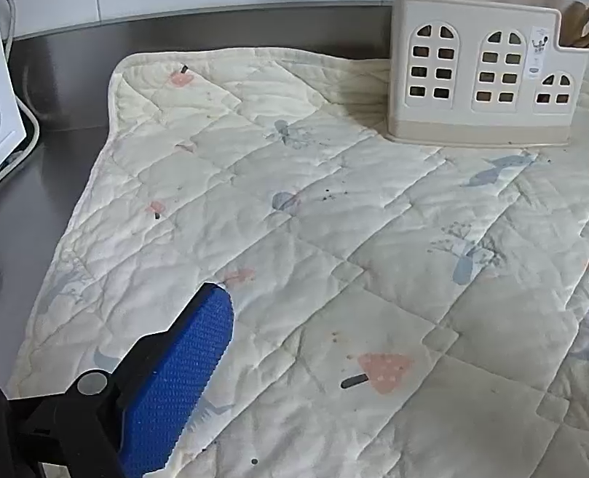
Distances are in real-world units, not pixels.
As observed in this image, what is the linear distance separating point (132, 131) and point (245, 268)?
0.824 feet

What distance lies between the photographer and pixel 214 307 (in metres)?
0.108

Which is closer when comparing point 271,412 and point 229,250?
point 271,412

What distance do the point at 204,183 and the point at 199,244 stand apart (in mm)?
77

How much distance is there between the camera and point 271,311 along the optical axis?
270 mm

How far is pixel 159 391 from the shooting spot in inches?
3.25

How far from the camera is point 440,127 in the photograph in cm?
39.2

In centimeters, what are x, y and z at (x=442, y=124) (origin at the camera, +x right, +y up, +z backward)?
(13.6, 10.6, -39.0)

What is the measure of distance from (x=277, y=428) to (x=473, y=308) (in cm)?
13.5

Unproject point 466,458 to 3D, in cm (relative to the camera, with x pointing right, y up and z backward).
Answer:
(7.4, -10.9, -18.6)

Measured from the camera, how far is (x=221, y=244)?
0.319m

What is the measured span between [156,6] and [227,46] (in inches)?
3.95

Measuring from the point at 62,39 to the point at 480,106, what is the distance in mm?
477

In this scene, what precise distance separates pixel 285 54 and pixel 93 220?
0.818 feet

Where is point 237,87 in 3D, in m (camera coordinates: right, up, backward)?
(-0.064, 0.155, -0.452)

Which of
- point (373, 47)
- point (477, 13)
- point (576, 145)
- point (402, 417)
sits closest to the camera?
point (402, 417)

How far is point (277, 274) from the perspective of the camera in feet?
0.962

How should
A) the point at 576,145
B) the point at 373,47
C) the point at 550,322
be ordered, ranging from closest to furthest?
the point at 550,322, the point at 576,145, the point at 373,47

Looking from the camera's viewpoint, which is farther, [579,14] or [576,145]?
[576,145]

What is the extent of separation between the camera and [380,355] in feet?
0.781

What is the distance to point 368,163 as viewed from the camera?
1.256ft

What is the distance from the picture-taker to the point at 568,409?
7.54 inches

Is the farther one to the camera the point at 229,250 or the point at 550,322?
the point at 229,250
